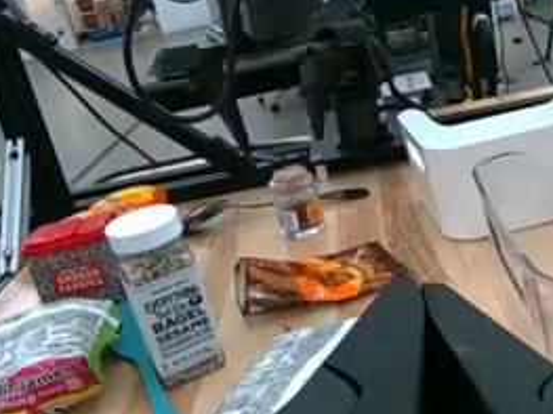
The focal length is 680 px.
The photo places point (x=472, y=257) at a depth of 506 mm.
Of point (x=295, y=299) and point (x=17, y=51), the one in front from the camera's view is point (x=295, y=299).
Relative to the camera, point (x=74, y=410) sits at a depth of 450 mm.
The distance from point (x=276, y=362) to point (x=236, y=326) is 124 mm.
